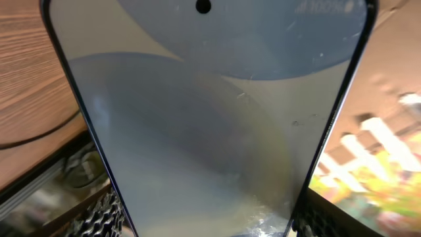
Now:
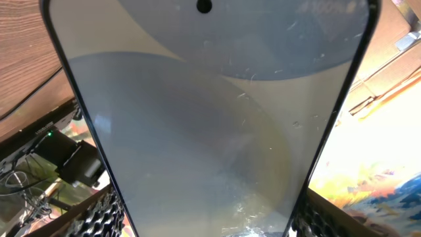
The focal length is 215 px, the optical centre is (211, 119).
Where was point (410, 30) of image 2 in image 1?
out of view
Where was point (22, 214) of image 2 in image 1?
hidden
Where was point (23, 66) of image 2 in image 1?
hidden
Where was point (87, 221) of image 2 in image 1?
on the gripper
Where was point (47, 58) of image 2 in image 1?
hidden
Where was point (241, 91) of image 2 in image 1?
moved
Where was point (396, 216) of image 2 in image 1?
out of view
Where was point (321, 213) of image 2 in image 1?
on the gripper
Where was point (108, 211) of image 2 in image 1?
on the gripper
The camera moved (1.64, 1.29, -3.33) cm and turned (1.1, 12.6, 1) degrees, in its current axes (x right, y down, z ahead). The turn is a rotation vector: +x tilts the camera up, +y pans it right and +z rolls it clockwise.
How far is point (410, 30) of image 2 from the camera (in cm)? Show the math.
In image 1: out of view, so can't triangulate
Depth ≈ 74.4 cm
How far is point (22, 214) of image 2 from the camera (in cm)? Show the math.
In image 1: hidden, so can't triangulate
Depth ≈ 112.1 cm
